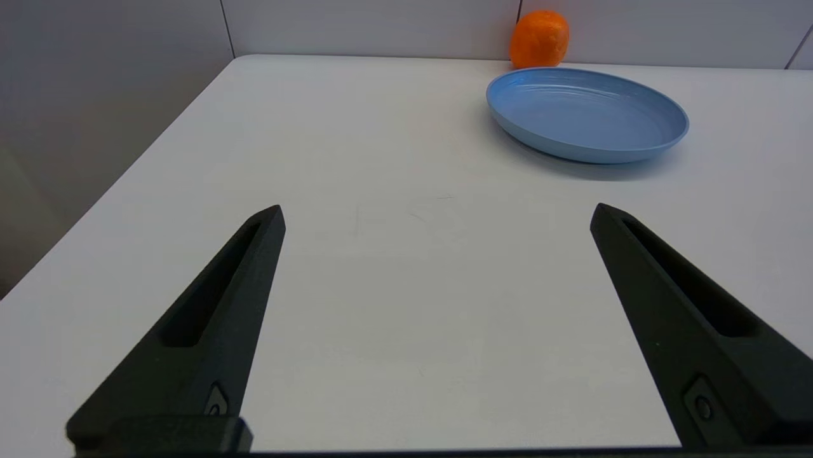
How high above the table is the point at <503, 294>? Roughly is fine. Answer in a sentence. Relative to the table, the height of the point at <503, 294> is 0 inches.
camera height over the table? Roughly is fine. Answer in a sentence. The lens's height over the table is 8 inches.
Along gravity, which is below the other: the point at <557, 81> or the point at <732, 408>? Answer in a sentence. The one that's lower is the point at <557, 81>.
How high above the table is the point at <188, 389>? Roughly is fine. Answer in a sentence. Relative to the table, the height of the point at <188, 389> is 5 inches.
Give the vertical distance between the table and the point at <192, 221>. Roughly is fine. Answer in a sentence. Relative to the table, the height of the point at <192, 221> is 0 inches.
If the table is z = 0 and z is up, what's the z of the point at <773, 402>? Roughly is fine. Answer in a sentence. Measured up from the table, the point at <773, 402> is at 5 inches.
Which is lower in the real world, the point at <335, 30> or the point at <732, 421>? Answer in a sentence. Of the point at <335, 30> and the point at <732, 421>, the point at <335, 30> is lower.
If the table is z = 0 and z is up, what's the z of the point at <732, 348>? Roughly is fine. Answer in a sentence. Relative to the table, the height of the point at <732, 348> is 5 inches.
